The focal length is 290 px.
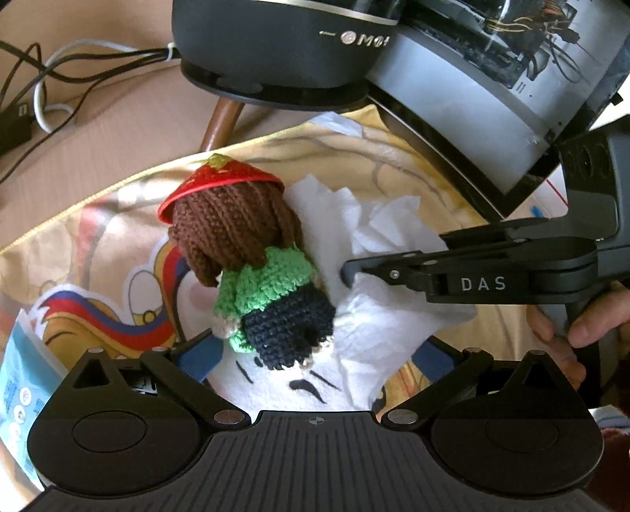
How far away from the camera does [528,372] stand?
68 mm

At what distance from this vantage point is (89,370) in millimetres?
66

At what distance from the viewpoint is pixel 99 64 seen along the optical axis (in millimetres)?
198

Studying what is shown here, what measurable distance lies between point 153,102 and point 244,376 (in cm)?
29.5

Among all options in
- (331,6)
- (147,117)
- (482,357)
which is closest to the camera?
(482,357)

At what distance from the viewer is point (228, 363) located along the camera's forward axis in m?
0.15

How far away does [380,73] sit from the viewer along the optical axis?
318 mm

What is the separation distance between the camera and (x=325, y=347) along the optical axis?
0.15m

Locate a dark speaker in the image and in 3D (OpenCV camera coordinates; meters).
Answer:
[284, 39], at (-0.020, -0.144, 0.154)

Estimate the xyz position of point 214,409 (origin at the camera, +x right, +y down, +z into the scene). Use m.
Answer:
(-0.025, 0.037, 0.063)

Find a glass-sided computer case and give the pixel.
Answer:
(492, 79)

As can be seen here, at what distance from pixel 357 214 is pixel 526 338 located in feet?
0.68

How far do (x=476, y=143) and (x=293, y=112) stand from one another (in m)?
0.21

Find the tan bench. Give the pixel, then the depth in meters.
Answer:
(118, 118), 0.230 meters

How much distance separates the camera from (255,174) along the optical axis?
146 millimetres

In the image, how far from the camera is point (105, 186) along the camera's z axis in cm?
18.8

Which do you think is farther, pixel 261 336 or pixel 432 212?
pixel 432 212

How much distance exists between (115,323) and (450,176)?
0.35 metres

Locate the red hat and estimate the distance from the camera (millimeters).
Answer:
(232,177), 139 millimeters

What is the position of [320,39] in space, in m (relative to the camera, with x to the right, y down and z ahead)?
(0.004, -0.147, 0.158)

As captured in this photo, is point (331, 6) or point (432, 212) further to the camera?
point (432, 212)

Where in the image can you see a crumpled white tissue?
(378,315)

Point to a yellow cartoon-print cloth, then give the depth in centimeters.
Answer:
[394, 166], 29.2 centimeters
